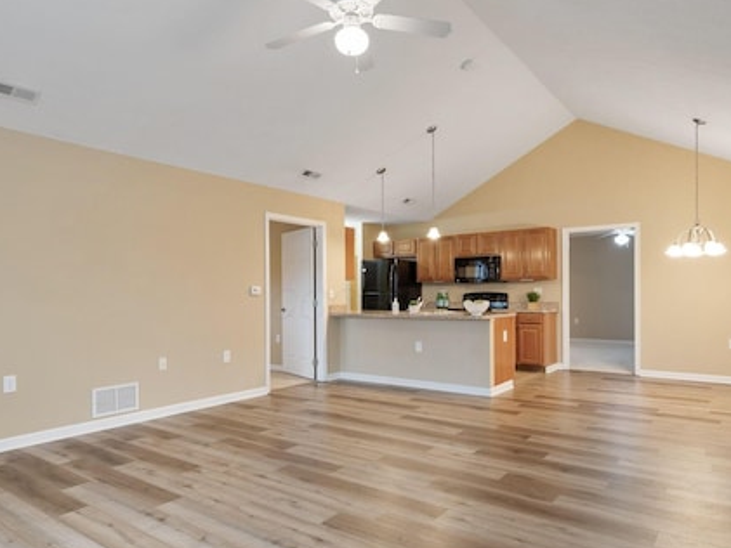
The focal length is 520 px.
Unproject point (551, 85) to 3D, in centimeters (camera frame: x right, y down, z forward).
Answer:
(215, -216, 609)

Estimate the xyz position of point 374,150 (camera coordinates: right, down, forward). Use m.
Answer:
(0.11, -1.44, 6.20)

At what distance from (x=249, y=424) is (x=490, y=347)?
8.99 feet

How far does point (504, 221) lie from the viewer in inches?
323

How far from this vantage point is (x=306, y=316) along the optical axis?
7204 mm

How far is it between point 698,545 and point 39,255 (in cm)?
476

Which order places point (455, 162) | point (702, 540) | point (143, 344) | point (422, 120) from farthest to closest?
1. point (455, 162)
2. point (422, 120)
3. point (143, 344)
4. point (702, 540)

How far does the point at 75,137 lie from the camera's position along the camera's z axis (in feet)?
14.5

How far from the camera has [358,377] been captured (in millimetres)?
6957

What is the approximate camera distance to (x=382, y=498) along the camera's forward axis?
291 cm

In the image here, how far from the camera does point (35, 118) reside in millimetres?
4079

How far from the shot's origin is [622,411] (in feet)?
16.2

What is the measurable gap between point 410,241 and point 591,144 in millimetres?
3170

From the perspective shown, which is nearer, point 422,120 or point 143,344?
point 143,344

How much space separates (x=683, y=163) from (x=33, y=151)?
7.13 metres

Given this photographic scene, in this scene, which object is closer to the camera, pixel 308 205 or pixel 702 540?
pixel 702 540

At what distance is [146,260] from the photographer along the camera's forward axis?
195 inches

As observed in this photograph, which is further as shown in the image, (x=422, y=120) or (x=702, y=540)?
(x=422, y=120)

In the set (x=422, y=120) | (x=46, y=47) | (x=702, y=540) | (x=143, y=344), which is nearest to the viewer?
(x=702, y=540)

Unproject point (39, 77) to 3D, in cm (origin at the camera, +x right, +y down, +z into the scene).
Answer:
(-223, -134, 371)

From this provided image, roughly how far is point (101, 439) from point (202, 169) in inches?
108

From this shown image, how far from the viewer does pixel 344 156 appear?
612cm

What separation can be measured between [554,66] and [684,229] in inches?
120
